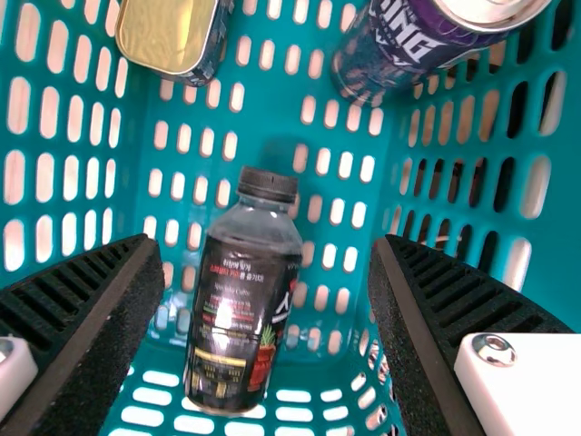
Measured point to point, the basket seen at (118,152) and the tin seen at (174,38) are three inches apart.
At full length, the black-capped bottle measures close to six inches.
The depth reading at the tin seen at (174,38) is eight inches.
